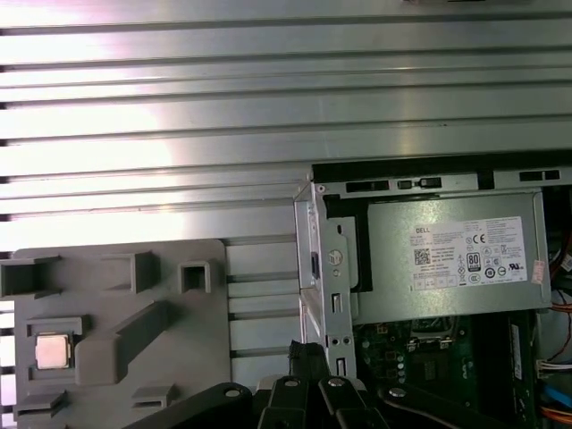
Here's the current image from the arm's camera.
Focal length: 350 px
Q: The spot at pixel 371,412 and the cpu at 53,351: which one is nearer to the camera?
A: spot at pixel 371,412
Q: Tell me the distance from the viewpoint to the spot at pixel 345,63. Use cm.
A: 39.2
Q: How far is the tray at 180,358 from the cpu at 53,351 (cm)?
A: 12.3
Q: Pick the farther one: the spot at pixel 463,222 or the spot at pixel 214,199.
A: spot at pixel 214,199
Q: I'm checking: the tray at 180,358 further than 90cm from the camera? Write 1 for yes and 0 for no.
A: 0
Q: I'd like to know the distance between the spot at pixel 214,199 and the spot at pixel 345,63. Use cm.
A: 20.9
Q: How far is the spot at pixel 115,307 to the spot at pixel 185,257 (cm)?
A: 8.8
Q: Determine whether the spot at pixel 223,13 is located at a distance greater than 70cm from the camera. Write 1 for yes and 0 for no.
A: 0
